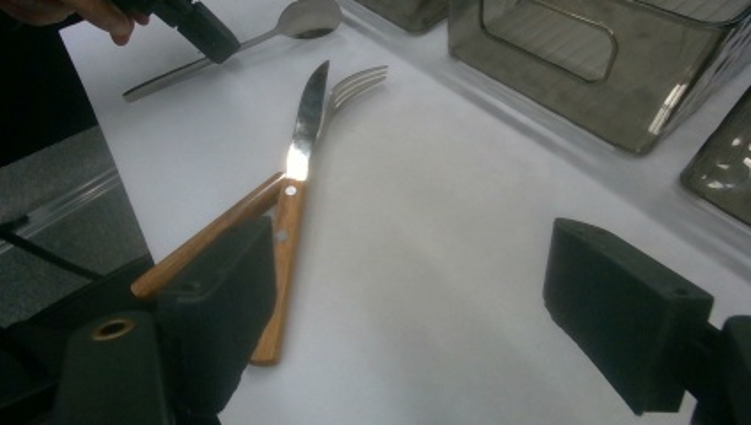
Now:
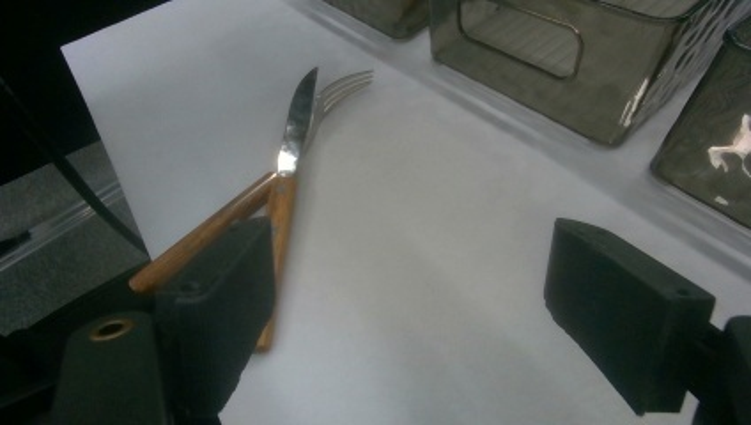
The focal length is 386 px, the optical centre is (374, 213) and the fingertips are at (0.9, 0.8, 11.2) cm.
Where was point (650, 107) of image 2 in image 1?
[683, 114]
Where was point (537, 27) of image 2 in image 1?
[564, 25]
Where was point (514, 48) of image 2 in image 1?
[536, 46]
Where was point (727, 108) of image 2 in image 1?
out of view
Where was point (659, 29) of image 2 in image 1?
[705, 34]
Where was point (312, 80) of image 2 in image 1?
[323, 75]
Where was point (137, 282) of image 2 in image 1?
[139, 287]
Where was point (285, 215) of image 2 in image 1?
[295, 219]
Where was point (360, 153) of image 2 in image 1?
[373, 153]
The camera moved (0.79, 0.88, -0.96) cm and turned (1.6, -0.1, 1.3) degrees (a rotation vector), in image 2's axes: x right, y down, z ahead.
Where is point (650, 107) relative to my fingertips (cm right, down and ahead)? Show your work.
Match in image 1: (683, 114)
Lens distortion: small
With the camera's turn undone = (683, 114) rotated by (-1.6, 0.1, -1.3) degrees = (680, 118)
Disparity in x = 680 − 650 = 30 px
Pixels from centre = 680 − 374 = 306 px
Depth = (focal length × move right − pixels from centre × move ahead) ÷ disparity = (386 × 0.79 − 306 × (-0.96)) ÷ 30 = (304.94 − (-293.76)) ÷ 30 = 598.7 ÷ 30 = 20.0 cm
Right of the camera ≈ 14.5 cm
Down from the camera ≈ -5.6 cm
From the fingertips = (right, down, depth) − fingertips = (14.5, -5.6, 20.0) − (0.9, 0.8, 11.2) = (13.6, -6.4, 8.8) cm
Between the fingers? no
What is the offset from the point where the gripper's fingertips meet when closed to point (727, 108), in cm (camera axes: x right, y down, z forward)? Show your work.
Match in image 1: out of view, so can't triangulate
Depth ≈ 15.7 cm
Right of the camera = (x − centre x) × depth ÷ focal length = (727 − 374) × 15.7 ÷ 386 = 14.4 cm
Down from the camera = (y − centre y) × depth ÷ focal length = (108 − 213) × 15.7 ÷ 386 = -4.3 cm
From the fingertips = (right, down, depth) − fingertips = (14.4, -4.3, 15.7) − (0.9, 0.8, 11.2) = (13.5, -5.1, 4.5) cm
Between the fingers? no
